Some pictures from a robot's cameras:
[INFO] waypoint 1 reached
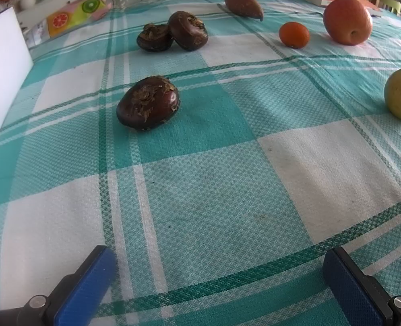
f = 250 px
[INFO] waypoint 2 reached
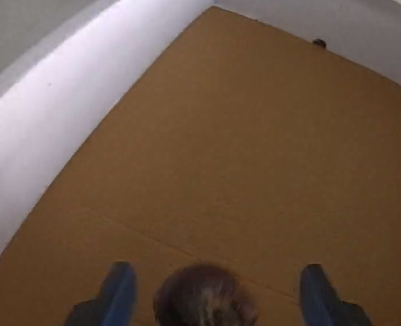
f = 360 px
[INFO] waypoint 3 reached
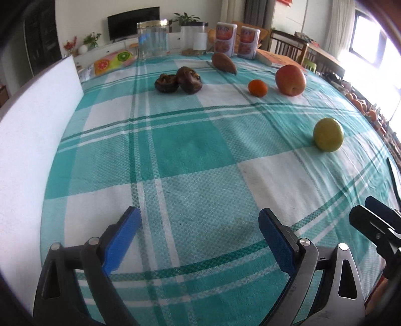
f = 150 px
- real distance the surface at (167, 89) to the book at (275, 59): 45.3 cm.
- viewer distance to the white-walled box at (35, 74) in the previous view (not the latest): 15.1 cm.
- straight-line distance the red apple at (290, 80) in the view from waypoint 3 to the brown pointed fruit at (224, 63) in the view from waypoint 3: 14.9 cm.
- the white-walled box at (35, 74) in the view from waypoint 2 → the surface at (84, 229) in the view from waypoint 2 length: 9.8 cm.
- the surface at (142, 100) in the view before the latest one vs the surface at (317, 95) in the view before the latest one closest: The surface at (142, 100) in the view before the latest one.
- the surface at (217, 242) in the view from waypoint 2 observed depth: 21.8 cm.
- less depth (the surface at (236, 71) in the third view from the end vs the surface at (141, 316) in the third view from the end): The surface at (141, 316) in the third view from the end.
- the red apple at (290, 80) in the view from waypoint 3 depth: 22.7 cm.
